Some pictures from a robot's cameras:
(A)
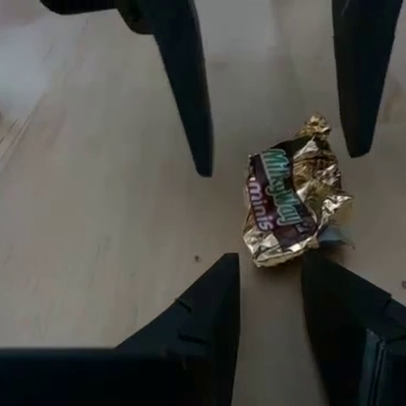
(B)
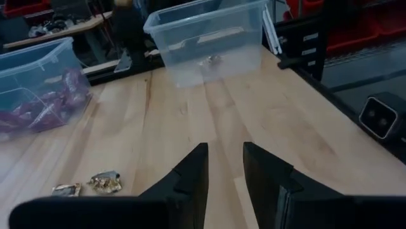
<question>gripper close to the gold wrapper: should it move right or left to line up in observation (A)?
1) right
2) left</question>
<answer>1) right</answer>
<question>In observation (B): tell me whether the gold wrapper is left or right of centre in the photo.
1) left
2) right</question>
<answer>1) left</answer>
